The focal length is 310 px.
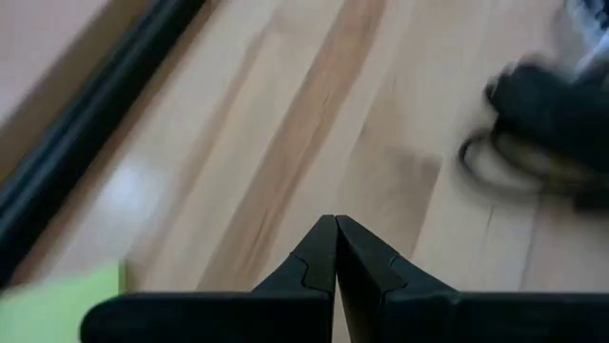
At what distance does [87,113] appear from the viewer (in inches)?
7.25

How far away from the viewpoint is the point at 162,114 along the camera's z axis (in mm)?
198

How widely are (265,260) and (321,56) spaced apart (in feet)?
0.430

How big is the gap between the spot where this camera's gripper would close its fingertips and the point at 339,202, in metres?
0.052

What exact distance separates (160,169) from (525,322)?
186 millimetres

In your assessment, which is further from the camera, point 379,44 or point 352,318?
point 379,44

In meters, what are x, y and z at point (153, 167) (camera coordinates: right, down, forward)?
(-0.092, -0.004, 0.184)

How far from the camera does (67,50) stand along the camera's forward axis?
0.741 feet

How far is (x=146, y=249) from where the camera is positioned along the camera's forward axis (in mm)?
165

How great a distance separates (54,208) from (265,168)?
0.125 metres

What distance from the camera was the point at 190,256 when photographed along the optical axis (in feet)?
0.525

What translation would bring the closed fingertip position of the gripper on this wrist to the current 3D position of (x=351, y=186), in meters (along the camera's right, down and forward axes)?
(0.013, -0.013, 0.054)

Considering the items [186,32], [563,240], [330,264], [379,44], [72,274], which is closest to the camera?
[330,264]

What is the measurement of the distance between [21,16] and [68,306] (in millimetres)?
243

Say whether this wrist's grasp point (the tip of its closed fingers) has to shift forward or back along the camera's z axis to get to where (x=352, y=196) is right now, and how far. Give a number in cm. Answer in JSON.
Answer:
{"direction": "forward", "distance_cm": 5.2}

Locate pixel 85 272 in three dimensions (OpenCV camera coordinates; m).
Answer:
(-0.116, 0.051, 0.159)

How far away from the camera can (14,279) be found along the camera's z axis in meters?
0.165

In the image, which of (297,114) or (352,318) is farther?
(297,114)

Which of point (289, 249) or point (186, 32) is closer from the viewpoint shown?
point (289, 249)

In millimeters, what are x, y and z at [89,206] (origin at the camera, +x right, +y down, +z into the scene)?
(-128, 19, 179)

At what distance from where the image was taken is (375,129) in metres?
0.174

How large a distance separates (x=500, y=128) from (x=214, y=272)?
0.538 feet

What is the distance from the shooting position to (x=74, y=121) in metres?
0.184

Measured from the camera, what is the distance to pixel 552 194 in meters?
0.147

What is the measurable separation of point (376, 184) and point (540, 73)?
0.303ft

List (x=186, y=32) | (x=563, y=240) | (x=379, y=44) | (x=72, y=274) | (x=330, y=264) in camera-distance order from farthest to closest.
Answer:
1. (x=186, y=32)
2. (x=379, y=44)
3. (x=72, y=274)
4. (x=563, y=240)
5. (x=330, y=264)

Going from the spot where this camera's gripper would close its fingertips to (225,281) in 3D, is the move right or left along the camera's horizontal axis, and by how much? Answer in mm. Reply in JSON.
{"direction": "left", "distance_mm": 50}
